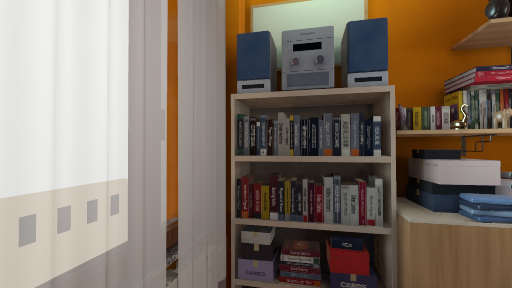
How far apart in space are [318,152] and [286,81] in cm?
38.1

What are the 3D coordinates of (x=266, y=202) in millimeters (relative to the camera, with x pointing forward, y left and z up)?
(1214, -52, -292)

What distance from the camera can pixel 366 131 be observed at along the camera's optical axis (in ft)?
3.656

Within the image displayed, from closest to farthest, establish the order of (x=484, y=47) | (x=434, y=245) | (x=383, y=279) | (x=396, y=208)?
1. (x=434, y=245)
2. (x=396, y=208)
3. (x=383, y=279)
4. (x=484, y=47)

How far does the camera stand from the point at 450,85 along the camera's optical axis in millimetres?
1232

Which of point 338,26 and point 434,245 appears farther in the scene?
point 338,26

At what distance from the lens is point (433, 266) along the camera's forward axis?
0.927 meters

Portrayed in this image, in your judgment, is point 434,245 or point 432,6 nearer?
point 434,245

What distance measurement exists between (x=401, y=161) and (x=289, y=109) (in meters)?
0.699

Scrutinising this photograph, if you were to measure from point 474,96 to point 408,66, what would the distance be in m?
0.353

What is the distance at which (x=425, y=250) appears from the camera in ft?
3.062

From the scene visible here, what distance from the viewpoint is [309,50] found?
1174 millimetres

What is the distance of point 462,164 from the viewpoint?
0.998 metres

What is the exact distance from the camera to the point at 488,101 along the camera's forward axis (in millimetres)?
1123

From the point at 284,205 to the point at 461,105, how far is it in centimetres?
90.8

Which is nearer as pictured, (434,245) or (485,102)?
(434,245)

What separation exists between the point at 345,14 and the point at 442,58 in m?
0.583

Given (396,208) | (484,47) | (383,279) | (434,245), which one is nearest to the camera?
(434,245)

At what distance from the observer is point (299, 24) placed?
1.486 m

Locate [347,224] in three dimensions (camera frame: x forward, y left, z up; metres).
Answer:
(1.128, -0.425, -0.374)

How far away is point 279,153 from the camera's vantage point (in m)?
1.202

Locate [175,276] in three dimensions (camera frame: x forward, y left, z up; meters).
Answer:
(0.964, 0.320, -0.526)

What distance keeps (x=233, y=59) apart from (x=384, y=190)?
108.6 centimetres
